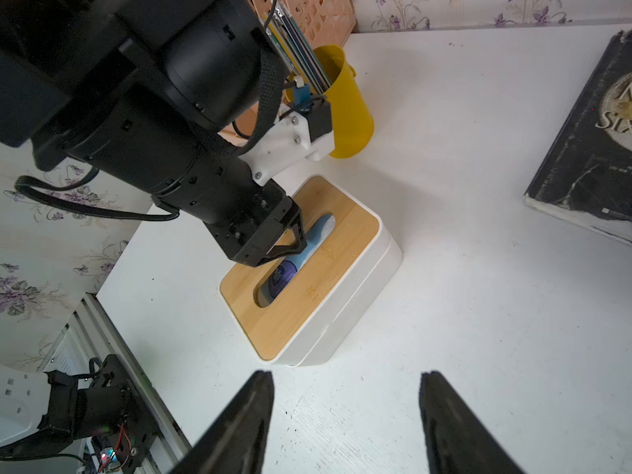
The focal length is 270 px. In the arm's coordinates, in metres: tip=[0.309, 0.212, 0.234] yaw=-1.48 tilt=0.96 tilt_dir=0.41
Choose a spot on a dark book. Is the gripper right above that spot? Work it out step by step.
Dark book: pixel (621, 129)
Spot straight below the gripper: (431, 370)
Gap right in the picture ≈ 0.216 m
Gap up in the picture ≈ 0.212 m
Picture right, in the arm's axes = (cos(yaw), sin(yaw)) = (cos(-1.48), sin(-1.48)) = (0.091, -0.996)
Picture up, in the arm's axes = (-sin(yaw), cos(yaw)) = (0.996, 0.091)
Move = gap right × picture right + gap up × picture up = 0.216 × (0.091, -0.996) + 0.212 × (0.996, 0.091) = (0.231, -0.196) m
Goal = tip + move = (0.309, 0.212) + (0.231, -0.196) = (0.540, 0.016) m
Distance to move = √(0.231² + (-0.196)²) = 0.303 m
Lined up (within 0.02 m)? 0.303 ≥ 0.02, so no
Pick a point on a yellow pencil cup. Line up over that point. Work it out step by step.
Yellow pencil cup: pixel (344, 112)
Spot straight below the gripper: (431, 370)
Gap right in the picture ≈ -0.071 m
Gap up in the picture ≈ 0.305 m
Picture right, in the arm's axes = (cos(yaw), sin(yaw)) = (cos(-1.48), sin(-1.48)) = (0.091, -0.996)
Picture up, in the arm's axes = (-sin(yaw), cos(yaw)) = (0.996, 0.091)
Move = gap right × picture right + gap up × picture up = -0.071 × (0.091, -0.996) + 0.305 × (0.996, 0.091) = (0.297, 0.098) m
Goal = tip + move = (0.309, 0.212) + (0.297, 0.098) = (0.606, 0.310) m
Distance to move = √(0.297² + 0.098²) = 0.313 m
Lined up already (within 0.02 m)? 0.313 ≥ 0.02, so no
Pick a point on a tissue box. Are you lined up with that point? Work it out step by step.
Tissue box: pixel (353, 291)
Spot straight below the gripper: (431, 370)
Gap right in the picture ≈ -0.063 m
Gap up in the picture ≈ 0.070 m
Picture right, in the arm's axes = (cos(yaw), sin(yaw)) = (cos(-1.48), sin(-1.48)) = (0.091, -0.996)
Picture up, in the arm's axes = (-sin(yaw), cos(yaw)) = (0.996, 0.091)
Move = gap right × picture right + gap up × picture up = -0.063 × (0.091, -0.996) + 0.070 × (0.996, 0.091) = (0.064, 0.069) m
Goal = tip + move = (0.309, 0.212) + (0.064, 0.069) = (0.373, 0.281) m
Distance to move = √(0.064² + 0.069²) = 0.094 m
Lined up (within 0.02 m)? 0.094 ≥ 0.02, so no
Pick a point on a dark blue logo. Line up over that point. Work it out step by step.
Dark blue logo: pixel (286, 271)
Spot straight below the gripper: (431, 370)
Gap right in the picture ≈ -0.125 m
Gap up in the picture ≈ 0.088 m
Picture right, in the arm's axes = (cos(yaw), sin(yaw)) = (cos(-1.48), sin(-1.48)) = (0.091, -0.996)
Picture up, in the arm's axes = (-sin(yaw), cos(yaw)) = (0.996, 0.091)
Move = gap right × picture right + gap up × picture up = -0.125 × (0.091, -0.996) + 0.088 × (0.996, 0.091) = (0.076, 0.133) m
Goal = tip + move = (0.309, 0.212) + (0.076, 0.133) = (0.385, 0.345) m
Distance to move = √(0.076² + 0.133²) = 0.153 m
Lined up already (within 0.02 m)? 0.153 ≥ 0.02, so no
